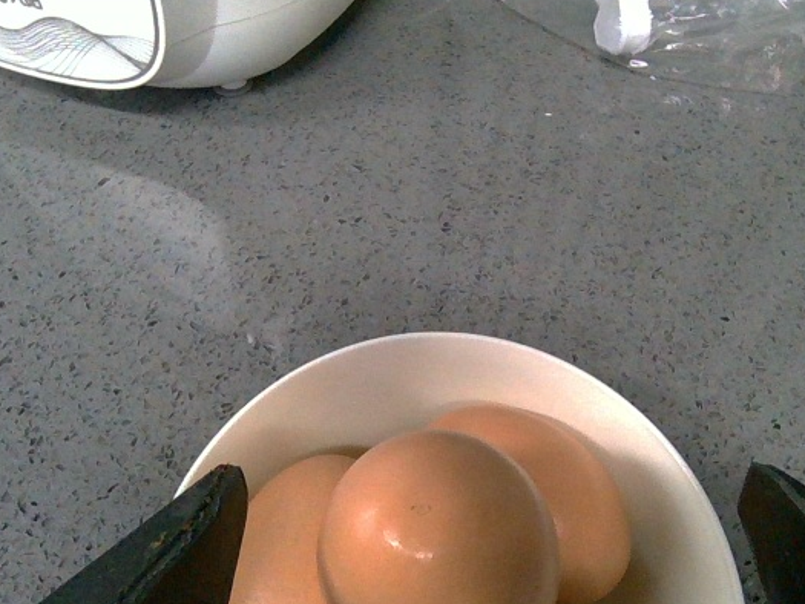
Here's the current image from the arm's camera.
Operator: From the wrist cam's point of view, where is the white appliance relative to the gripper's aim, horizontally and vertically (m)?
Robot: 0.143 to the left, 0.059 up
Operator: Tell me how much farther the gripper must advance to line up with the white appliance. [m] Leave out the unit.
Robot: 0.186
